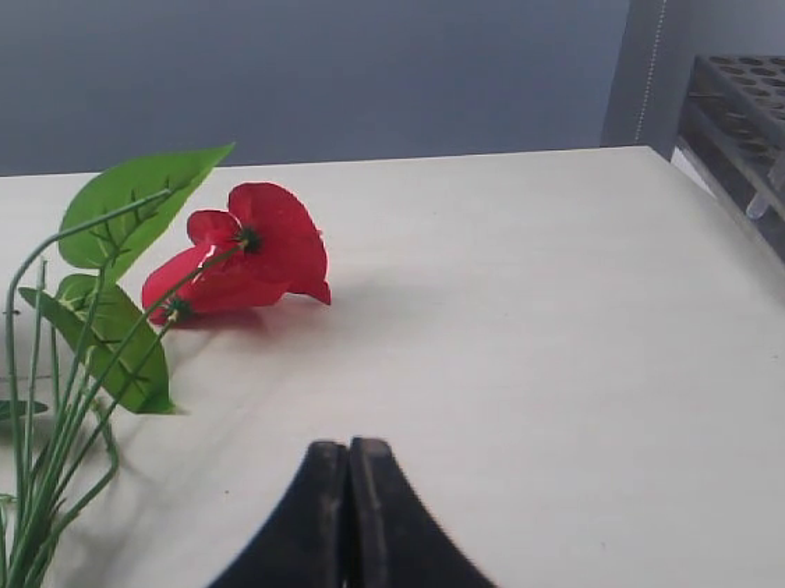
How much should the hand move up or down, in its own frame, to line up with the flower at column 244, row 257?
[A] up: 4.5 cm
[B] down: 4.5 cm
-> B
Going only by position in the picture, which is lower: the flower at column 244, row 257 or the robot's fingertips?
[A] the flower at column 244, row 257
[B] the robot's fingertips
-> B
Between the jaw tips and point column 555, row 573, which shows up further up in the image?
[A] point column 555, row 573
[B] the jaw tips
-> B
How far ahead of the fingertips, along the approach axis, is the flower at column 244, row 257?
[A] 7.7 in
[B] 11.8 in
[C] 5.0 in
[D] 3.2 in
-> B
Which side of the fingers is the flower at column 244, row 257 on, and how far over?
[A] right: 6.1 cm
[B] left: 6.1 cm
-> B
